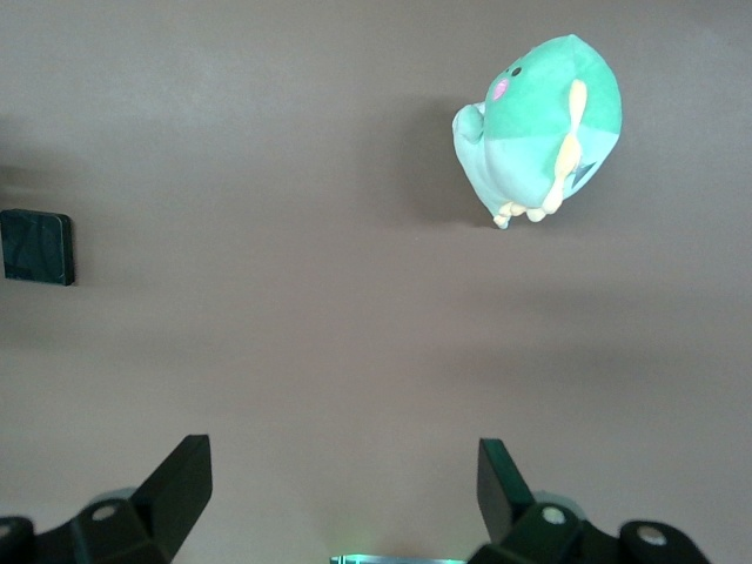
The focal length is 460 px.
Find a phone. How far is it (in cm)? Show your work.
Pixel: (38, 247)
Edges: (37, 212), (37, 281)
Span in pixels = 281 - 212 = 69 px
Physical span ≈ 8.3 cm
Distance = focal length * physical span / span in pixels = 460 * 8.3 / 69 = 55.3 cm
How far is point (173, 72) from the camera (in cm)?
49.2
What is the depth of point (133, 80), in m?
0.49
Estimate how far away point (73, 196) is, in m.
0.53
